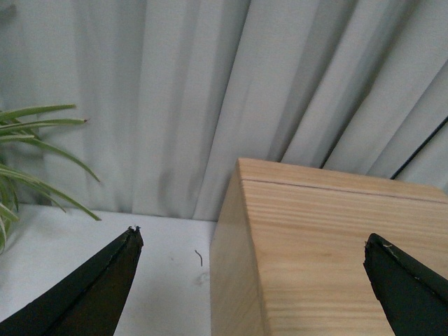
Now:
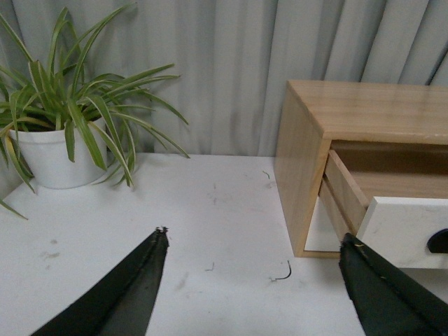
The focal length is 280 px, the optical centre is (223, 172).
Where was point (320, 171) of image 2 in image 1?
out of view
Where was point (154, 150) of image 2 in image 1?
[51, 203]
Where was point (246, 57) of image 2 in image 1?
[186, 110]
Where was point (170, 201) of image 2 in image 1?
hidden
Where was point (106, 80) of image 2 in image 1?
out of view
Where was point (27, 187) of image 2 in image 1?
out of view
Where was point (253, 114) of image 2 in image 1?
[191, 176]
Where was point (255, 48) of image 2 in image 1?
[199, 101]
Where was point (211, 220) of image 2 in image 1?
out of view
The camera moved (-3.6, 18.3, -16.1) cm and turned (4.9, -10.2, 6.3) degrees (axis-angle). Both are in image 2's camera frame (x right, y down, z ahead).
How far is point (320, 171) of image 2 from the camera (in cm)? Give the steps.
In image 1: out of view, so can't triangulate
Estimated depth ≈ 34.3 cm
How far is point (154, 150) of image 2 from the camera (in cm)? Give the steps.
In image 1: (51, 203)
Lens distortion: small
With the camera's turn undone = (51, 203) rotated by (-4.9, 10.2, -6.3) degrees = (117, 239)
Parallax in y = 239 - 150 = 89 px
Pixels from centre = 239 - 172 = 67 px
Depth = (focal length · move down - pixels from centre · move ahead) / parallax = (280 · 18.3 - 67 · (-16.1)) / 89 = (5124 - (-1078.7)) / 89 = 6202.7 / 89 = 69.7 cm
